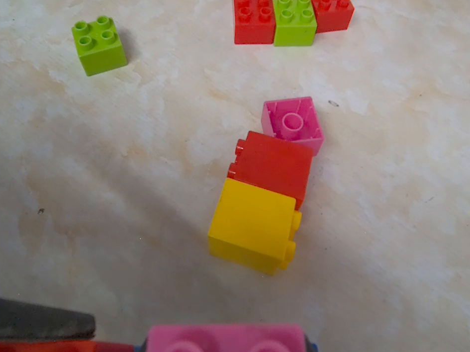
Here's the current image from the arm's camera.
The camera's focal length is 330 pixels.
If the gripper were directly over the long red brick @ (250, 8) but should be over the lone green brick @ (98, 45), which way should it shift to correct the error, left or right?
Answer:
left
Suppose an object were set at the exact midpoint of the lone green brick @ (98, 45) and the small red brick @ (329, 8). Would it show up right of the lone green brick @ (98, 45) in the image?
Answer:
yes
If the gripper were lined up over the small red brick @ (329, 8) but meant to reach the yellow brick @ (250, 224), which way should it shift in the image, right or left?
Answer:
left
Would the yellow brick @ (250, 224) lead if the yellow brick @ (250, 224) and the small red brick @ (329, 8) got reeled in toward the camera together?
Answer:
yes
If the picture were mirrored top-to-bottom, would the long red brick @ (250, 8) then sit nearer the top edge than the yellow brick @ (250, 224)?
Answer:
no
